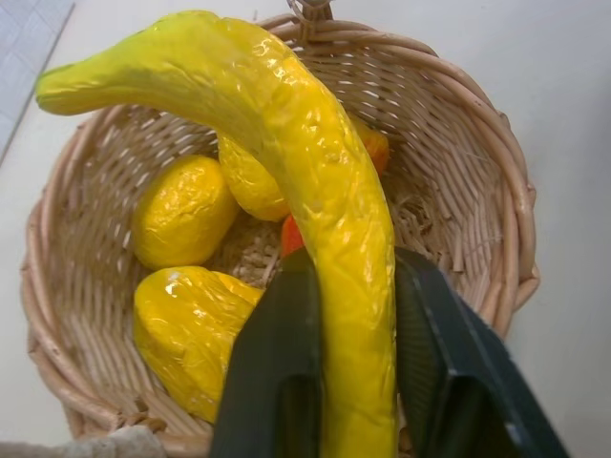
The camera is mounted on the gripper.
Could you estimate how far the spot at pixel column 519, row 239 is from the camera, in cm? 14 centimeters
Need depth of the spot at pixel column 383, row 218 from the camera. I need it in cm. 8 centimeters
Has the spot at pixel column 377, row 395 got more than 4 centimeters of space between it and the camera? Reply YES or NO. YES
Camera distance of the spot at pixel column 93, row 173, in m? 0.19 meters
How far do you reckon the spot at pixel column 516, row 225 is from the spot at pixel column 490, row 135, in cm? 4 centimeters
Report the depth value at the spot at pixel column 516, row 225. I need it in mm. 142 millimeters
